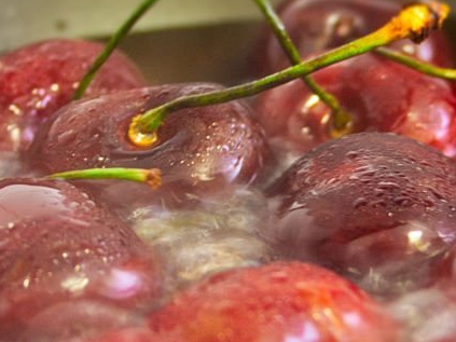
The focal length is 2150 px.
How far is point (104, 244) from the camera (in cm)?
20.4
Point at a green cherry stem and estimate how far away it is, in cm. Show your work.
Location: (384, 36)
Edge pixels: (128, 134), (447, 10)
Size in pixels = √((447 - 128)² + (134 - 10)²) = 342 px
Real size ≈ 3.5 cm
Distance from the camera = focal length · real size / size in pixels = 2150 · 3.5 / 342 = 22.0 cm
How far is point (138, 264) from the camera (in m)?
0.205
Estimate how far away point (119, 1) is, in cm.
28.0
